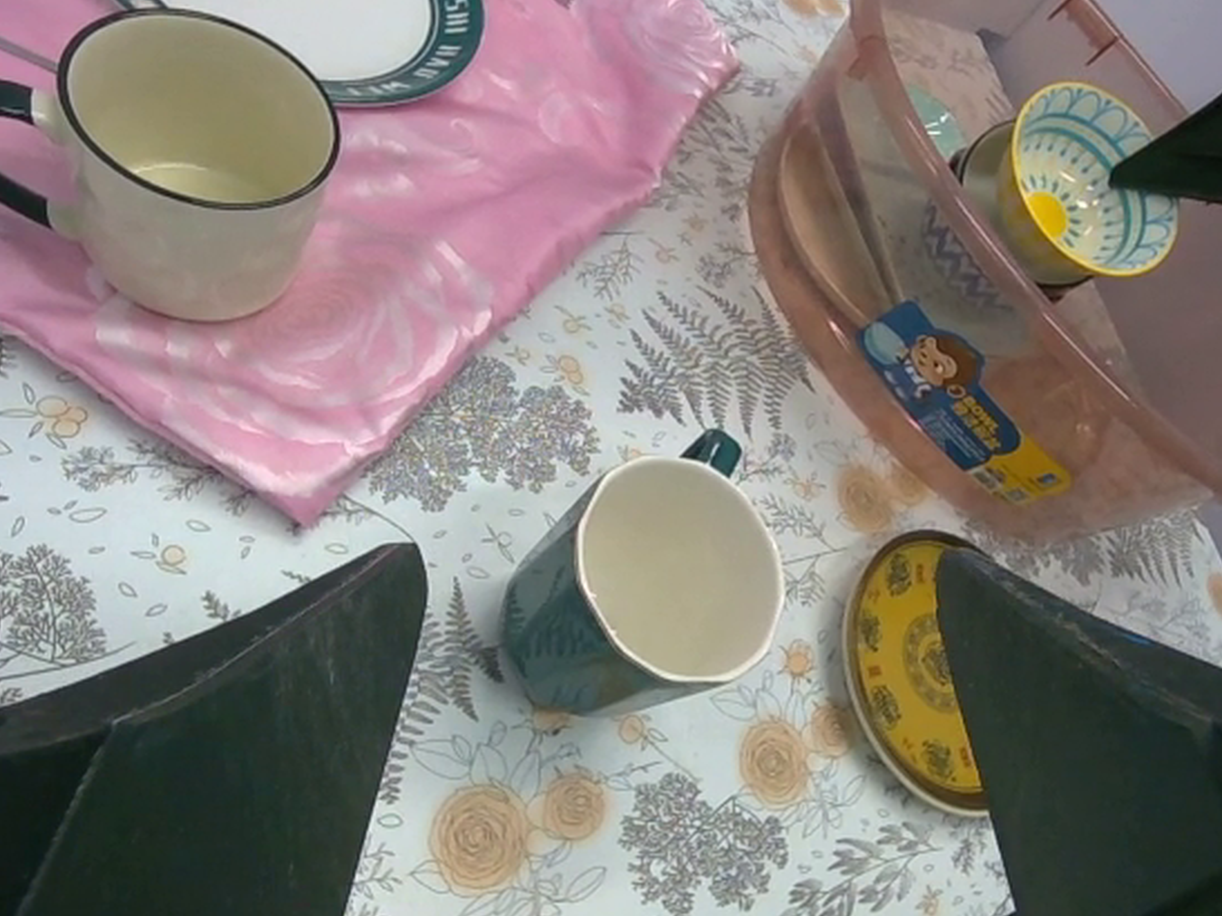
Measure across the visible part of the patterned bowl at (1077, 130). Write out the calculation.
Real span ≈ 11.2 cm
Opposite edges: (1012, 137), (1176, 225)
Apparent span = √((1176 - 1012)² + (225 - 137)²) = 186 px
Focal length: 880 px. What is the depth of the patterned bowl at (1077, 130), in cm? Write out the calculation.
Distance from the camera = focal length · real span / apparent span = 880 · 11.2 / 186 = 53.0 cm
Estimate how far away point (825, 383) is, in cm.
54.8
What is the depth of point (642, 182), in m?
0.500
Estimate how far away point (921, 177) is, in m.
0.412
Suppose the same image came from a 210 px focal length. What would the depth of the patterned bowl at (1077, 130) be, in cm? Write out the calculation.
Distance from the camera = focal length · real span / apparent span = 210 · 11.2 / 186 = 12.6 cm
